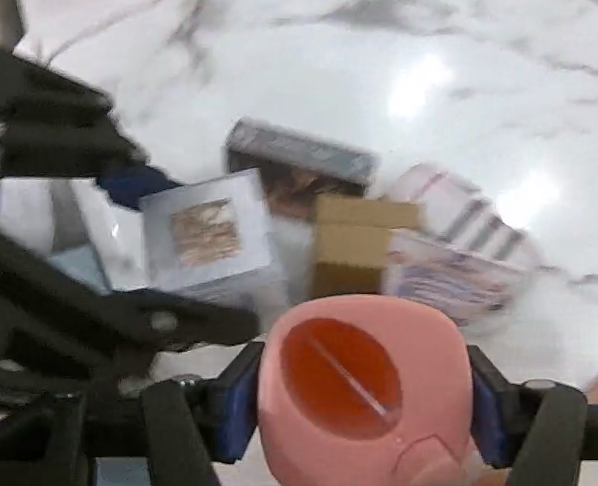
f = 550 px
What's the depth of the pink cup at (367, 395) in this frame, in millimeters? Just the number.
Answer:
126
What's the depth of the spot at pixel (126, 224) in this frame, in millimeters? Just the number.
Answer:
364
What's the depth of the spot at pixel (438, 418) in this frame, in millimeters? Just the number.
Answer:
112
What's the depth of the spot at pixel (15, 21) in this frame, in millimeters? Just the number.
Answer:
533
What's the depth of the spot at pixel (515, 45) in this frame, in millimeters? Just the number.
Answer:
482
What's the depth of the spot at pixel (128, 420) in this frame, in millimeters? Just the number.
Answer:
90
